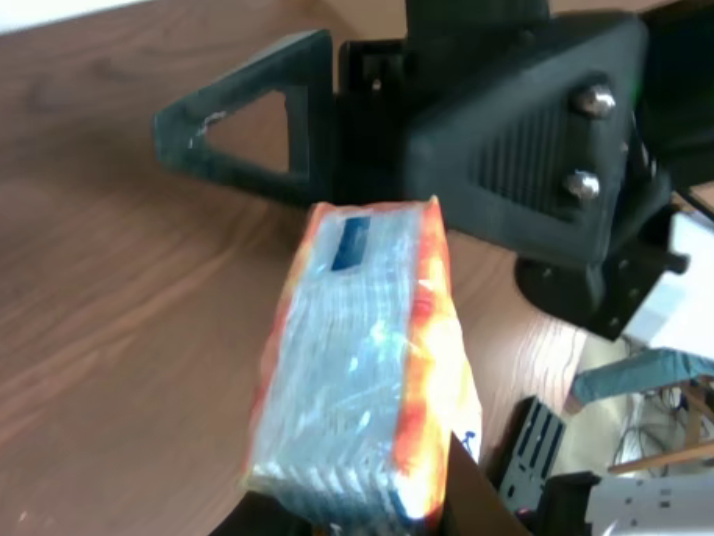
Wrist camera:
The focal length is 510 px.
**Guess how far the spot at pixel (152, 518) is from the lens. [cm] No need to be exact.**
Approximately 41 cm.

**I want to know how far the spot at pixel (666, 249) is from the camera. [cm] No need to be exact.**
It's about 24 cm away.

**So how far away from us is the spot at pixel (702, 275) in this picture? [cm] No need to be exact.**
The spot at pixel (702, 275) sits about 23 cm away.

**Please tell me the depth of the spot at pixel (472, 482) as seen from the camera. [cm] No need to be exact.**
7 cm or so.

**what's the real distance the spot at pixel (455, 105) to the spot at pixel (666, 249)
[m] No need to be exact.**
Somewhere around 0.19 m.

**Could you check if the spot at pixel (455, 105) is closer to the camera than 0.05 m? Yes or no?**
No.

